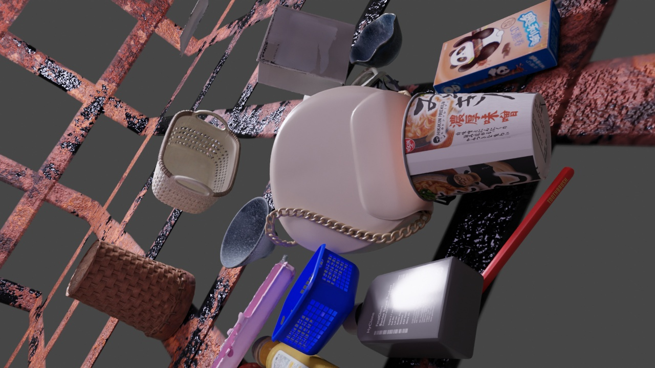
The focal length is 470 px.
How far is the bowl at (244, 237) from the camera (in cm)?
82.8
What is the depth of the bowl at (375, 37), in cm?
84.4
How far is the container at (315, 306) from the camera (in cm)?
55.3
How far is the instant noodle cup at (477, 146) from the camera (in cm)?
49.5
